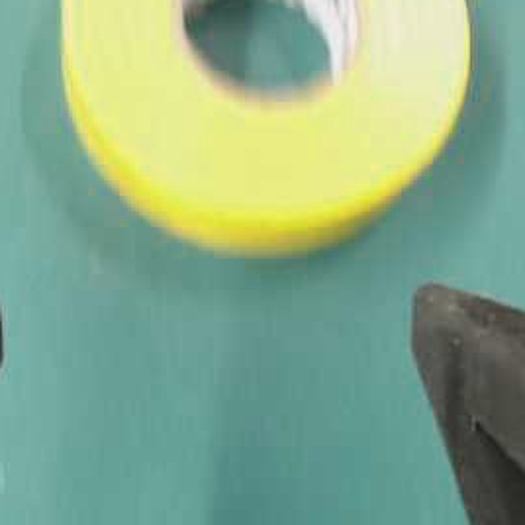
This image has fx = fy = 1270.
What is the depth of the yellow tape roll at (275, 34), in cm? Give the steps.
Actual size ~ 7.3 cm
Endpoints: (63, 34), (469, 34)
Size in the image = 469 - 63 = 406 px
Depth = focal length * actual size / size in the image = 1270 * 7.3 / 406 = 22.8 cm
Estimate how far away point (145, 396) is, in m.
0.226
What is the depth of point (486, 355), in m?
0.128
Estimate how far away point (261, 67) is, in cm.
24.5
